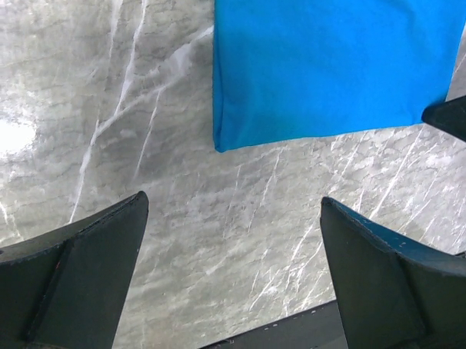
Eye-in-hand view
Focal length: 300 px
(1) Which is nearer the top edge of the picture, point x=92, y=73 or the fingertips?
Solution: point x=92, y=73
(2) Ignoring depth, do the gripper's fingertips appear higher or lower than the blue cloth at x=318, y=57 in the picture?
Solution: lower
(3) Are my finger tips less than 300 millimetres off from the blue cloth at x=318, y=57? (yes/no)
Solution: yes
